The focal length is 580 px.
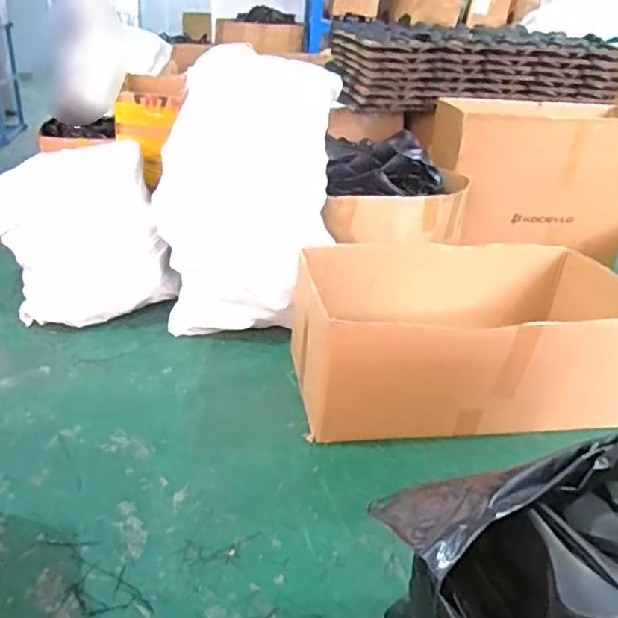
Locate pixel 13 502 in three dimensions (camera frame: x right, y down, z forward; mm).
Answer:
(-568, 372, 1072)

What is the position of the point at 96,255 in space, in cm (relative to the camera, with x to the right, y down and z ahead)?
(-63.0, -15.8, 168.5)

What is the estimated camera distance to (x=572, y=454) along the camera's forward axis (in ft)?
2.680

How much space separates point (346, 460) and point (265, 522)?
0.820ft

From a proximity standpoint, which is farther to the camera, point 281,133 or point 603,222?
point 603,222

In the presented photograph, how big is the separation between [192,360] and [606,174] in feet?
5.187

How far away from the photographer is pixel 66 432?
1276mm

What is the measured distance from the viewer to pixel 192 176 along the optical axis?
170.4cm

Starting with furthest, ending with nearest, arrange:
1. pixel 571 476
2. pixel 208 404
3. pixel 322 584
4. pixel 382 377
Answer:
1. pixel 208 404
2. pixel 382 377
3. pixel 322 584
4. pixel 571 476

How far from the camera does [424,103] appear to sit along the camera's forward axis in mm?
2268

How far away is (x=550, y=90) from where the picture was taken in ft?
7.530

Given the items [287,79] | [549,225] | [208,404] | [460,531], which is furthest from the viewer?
[549,225]

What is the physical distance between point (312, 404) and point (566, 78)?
1.759 meters

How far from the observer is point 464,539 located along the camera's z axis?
66.4cm

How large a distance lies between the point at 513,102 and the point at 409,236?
2.852 feet

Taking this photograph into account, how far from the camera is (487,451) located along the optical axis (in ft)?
4.369

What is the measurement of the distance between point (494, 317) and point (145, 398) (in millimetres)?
1038

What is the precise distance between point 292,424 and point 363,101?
1.397m

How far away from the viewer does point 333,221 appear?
70.24 inches

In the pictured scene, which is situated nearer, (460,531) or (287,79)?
(460,531)

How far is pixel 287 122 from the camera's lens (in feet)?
5.503

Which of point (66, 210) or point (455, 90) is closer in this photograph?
point (66, 210)

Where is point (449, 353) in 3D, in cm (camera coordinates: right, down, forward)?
(30.3, 9.6, 125.8)
